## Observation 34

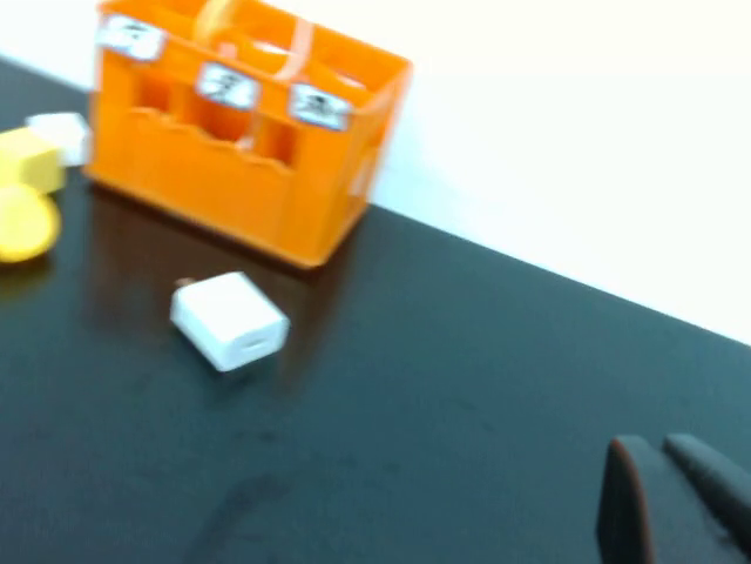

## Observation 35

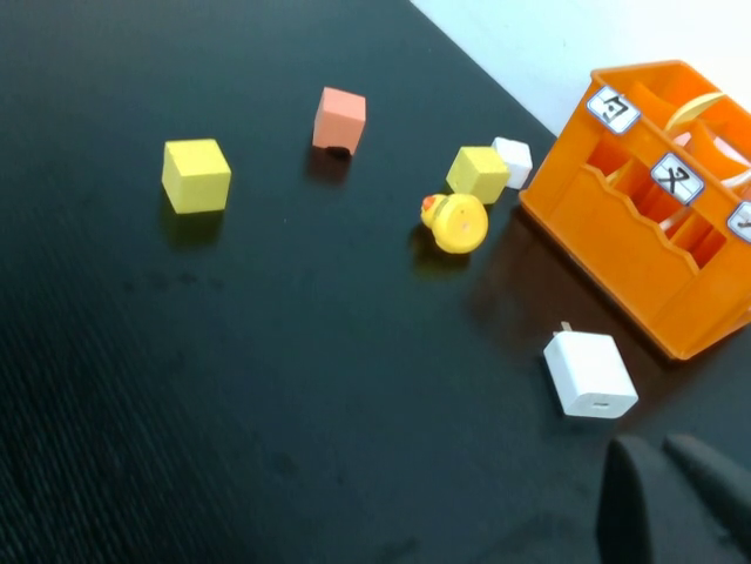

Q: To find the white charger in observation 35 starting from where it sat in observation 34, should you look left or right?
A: right
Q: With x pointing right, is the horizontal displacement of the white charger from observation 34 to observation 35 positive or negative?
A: positive
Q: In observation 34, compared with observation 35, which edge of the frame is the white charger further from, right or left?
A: right
